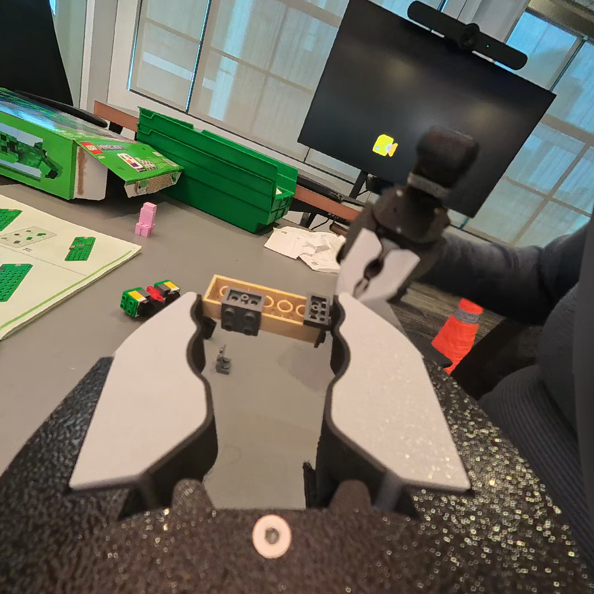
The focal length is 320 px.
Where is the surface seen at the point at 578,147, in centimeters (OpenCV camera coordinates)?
(303.5, -159.8, 388.2)

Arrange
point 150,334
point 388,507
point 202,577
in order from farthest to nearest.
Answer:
point 150,334
point 388,507
point 202,577

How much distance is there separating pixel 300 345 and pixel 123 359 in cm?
24.2

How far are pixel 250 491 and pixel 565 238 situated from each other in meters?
0.471

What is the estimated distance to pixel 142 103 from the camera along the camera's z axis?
370.7cm

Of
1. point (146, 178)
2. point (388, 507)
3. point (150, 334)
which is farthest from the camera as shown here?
point (146, 178)

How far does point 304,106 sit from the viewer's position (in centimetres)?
378.9

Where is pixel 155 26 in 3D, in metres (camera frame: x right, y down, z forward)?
(-1.554, -2.903, 3.485)

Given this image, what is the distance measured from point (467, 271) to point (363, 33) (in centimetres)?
270.8

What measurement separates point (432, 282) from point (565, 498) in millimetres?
273

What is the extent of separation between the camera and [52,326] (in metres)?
0.203

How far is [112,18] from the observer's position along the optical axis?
3.356m

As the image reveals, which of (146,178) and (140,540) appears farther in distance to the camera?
(146,178)

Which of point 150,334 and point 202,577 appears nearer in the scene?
point 202,577

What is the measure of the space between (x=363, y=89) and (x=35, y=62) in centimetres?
214.6

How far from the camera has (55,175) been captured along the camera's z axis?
38.4 centimetres

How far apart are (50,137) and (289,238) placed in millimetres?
381

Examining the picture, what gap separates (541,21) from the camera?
346.7 centimetres

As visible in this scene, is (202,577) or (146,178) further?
(146,178)

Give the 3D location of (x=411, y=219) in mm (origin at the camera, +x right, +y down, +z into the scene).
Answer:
(112, -75, 334)

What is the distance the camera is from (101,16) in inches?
126.64

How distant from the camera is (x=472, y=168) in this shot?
9.037 ft

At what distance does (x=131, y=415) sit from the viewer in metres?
0.069
